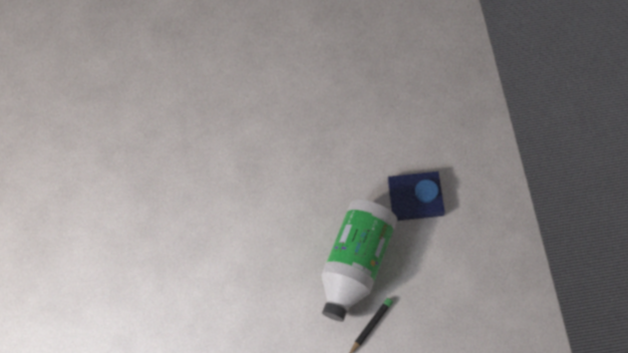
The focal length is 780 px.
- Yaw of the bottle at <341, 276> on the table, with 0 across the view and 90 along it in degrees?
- 69 deg
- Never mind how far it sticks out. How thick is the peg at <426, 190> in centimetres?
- 3 cm
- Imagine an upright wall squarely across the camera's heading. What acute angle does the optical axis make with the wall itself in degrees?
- 26 deg
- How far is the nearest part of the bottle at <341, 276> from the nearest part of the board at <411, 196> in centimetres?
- 1 cm
